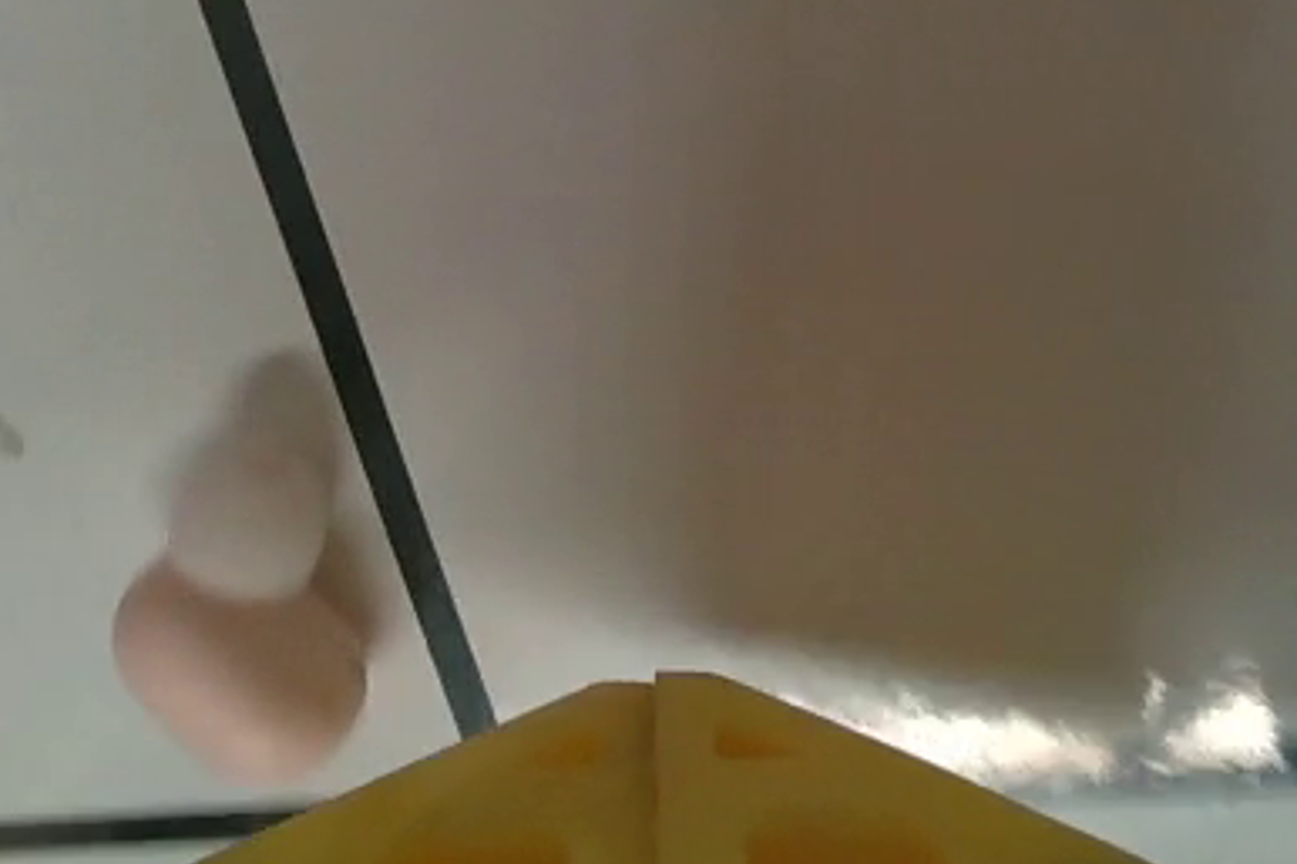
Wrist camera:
Q: Is a right pan the correct fix for the egg at <260, 684> being off-centre?
A: no
Q: As a diptych made by cutting this image in two, which panel shows the egg at <260, 684>, right or left?
A: left
